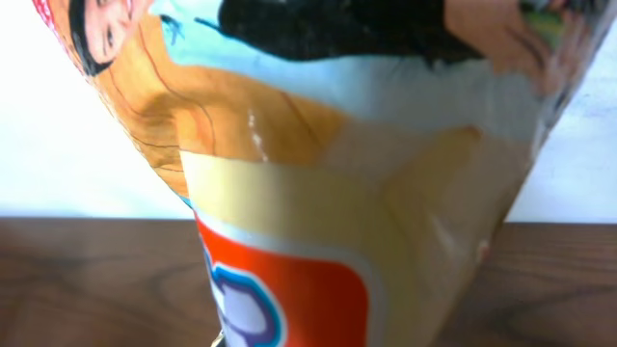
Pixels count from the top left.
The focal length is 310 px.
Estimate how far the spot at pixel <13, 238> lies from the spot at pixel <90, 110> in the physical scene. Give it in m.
0.428 metres
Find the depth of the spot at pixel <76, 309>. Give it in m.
0.421 metres
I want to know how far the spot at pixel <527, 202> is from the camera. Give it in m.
0.315 metres
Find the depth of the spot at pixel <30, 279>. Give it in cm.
49.5 centimetres
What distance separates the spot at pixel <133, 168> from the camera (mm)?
424 millimetres
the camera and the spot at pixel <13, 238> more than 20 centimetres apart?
yes
